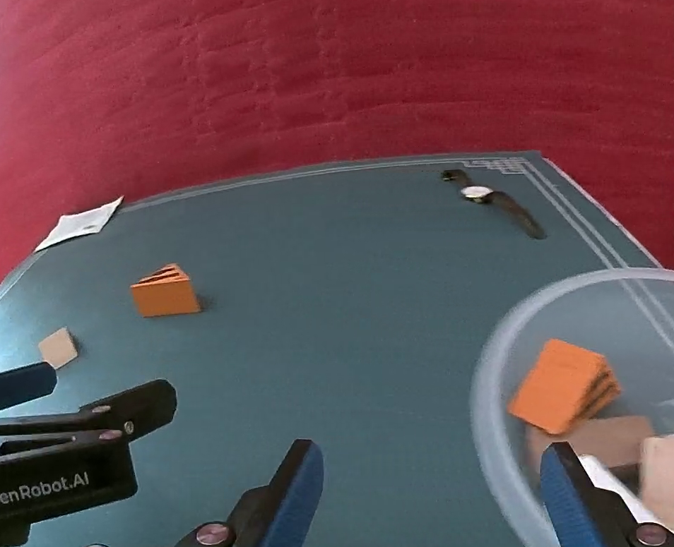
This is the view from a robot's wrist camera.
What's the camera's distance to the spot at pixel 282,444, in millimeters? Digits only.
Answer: 204
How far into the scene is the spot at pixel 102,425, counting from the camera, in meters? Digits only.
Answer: 0.130
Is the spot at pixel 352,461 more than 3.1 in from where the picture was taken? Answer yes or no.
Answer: Yes
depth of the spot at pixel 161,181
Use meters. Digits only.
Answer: 0.652
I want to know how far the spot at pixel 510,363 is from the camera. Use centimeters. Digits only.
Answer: 18.3
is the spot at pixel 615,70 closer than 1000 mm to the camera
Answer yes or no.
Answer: Yes
